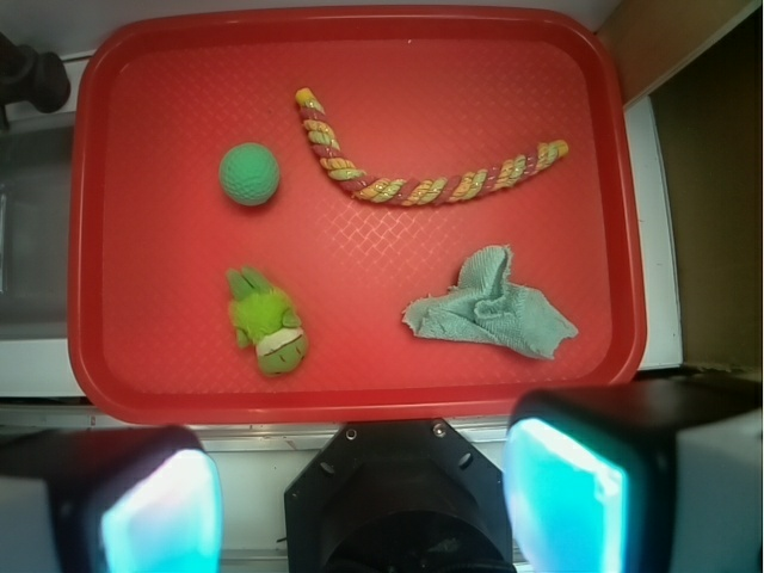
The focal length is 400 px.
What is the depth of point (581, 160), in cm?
28.5
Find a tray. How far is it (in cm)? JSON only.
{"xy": [109, 371], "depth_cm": 26.8}
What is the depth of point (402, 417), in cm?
25.8
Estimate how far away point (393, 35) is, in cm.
29.0
